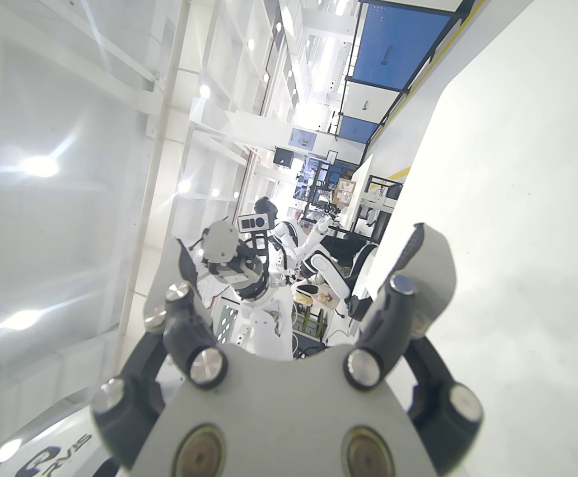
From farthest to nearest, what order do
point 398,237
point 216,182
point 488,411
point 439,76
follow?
point 216,182, point 439,76, point 398,237, point 488,411

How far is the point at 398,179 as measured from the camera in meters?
2.314

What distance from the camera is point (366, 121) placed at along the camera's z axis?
388.1cm

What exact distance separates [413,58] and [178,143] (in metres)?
4.235

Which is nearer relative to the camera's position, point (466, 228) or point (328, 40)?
point (466, 228)

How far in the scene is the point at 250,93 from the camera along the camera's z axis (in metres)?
6.611

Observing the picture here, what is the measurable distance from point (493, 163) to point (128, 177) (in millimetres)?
5040

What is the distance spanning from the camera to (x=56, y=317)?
3.316 meters

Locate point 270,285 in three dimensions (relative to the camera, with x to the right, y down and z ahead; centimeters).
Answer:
(-3.8, 10.1, 36.7)

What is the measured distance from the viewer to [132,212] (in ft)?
13.627

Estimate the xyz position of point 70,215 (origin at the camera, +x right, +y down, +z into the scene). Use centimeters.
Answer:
(-345.3, -21.7, 309.5)

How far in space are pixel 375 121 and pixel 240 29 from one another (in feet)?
16.968

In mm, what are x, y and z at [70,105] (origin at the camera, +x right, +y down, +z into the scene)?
(-3121, -1740, 2785)

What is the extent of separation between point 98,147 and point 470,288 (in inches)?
185.96

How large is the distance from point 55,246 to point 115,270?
4.075 ft

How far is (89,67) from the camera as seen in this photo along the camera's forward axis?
2.902 meters

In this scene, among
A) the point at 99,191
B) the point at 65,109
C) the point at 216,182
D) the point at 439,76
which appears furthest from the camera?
the point at 216,182

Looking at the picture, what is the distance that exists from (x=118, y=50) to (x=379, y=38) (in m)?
4.143

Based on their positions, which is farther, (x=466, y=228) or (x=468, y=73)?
(x=468, y=73)

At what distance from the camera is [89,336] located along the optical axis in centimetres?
399.5

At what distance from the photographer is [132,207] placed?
4.100 meters

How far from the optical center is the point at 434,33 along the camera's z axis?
7.084 ft

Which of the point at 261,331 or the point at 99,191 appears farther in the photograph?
the point at 99,191
